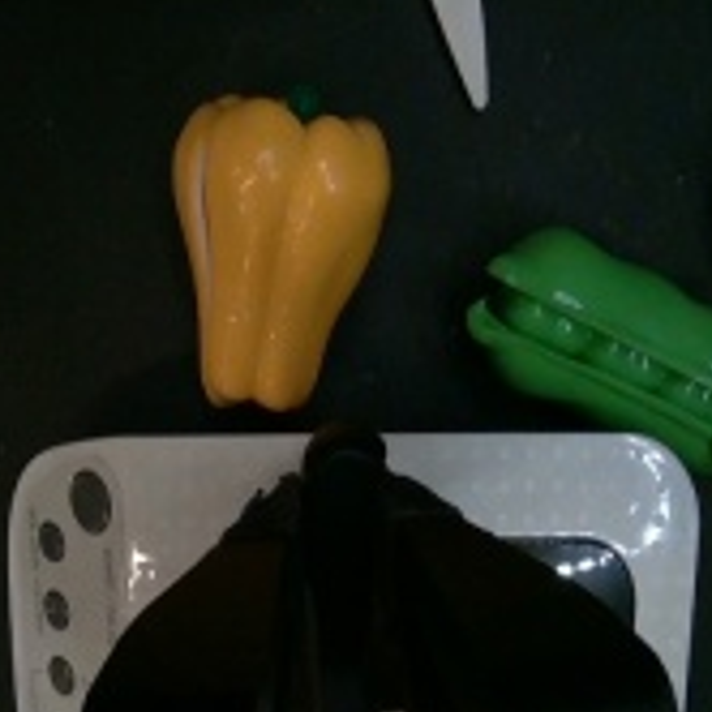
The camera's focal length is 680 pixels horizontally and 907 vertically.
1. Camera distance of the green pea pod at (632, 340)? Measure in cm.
Maybe 16.1 cm.
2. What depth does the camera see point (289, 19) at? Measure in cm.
Somewhere near 17.9 cm.
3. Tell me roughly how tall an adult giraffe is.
An adult giraffe is roughly 4.5 to 5.5 metres tall.
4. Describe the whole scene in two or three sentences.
A shiny yellow-orange toy pepper sits on a dark surface, with an open green pea pod to its right and a pale pointed tip at the top edge. Below them is a white device with round grey buttons on its left side. A black gripper covers much of the lower middle of the view.
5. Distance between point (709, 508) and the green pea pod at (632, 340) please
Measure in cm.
That's roughly 6.0 cm.
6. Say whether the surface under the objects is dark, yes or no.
Yes, it's dark.
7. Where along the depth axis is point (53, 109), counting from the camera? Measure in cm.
Maybe 17.8 cm.
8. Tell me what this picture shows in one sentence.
A yellow-orange toy pepper and a green toy pea pod lie on a dark surface near a white device with round grey buttons.
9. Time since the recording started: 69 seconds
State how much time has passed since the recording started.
69 seconds
